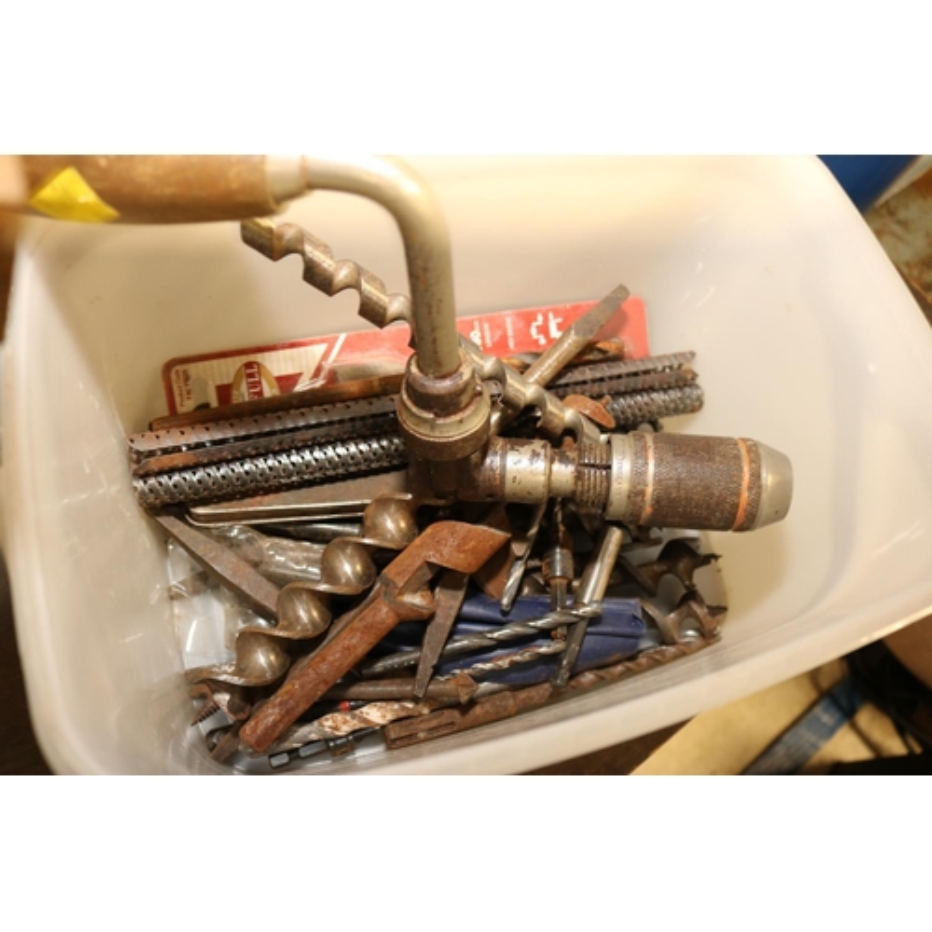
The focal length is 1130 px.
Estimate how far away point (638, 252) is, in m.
0.631
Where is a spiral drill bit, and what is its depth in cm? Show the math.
Position in the image: (397, 310)
Edges: (245, 220), (599, 440)
Apparent size = sqrt((599 - 245)^2 + (440 - 220)^2) = 417 px
Physical size ≈ 17.4 cm
Distance = focal length * physical size / apparent size = 1130 * 17.4 / 417 = 47.2 cm
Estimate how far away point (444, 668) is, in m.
0.557
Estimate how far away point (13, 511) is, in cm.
46.1
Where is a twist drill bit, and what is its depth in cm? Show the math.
Position in the image: (489, 638)
Edges: (362, 671), (632, 601)
Apparent size = sqrt((632 - 362)^2 + (671 - 601)^2) = 279 px
Physical size ≈ 13.5 cm
Distance = focal length * physical size / apparent size = 1130 * 13.5 / 279 = 54.7 cm
